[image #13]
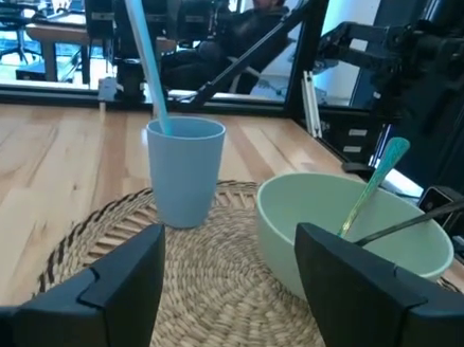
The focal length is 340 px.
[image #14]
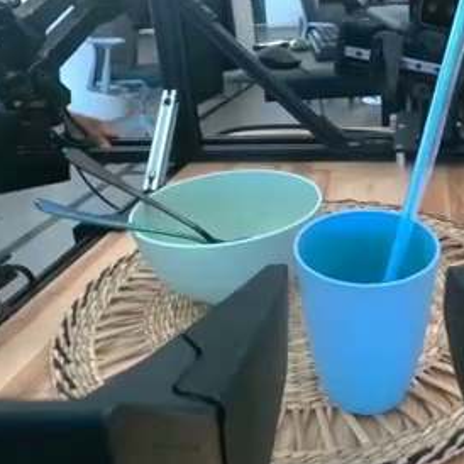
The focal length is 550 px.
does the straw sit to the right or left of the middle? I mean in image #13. left
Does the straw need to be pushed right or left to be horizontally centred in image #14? left
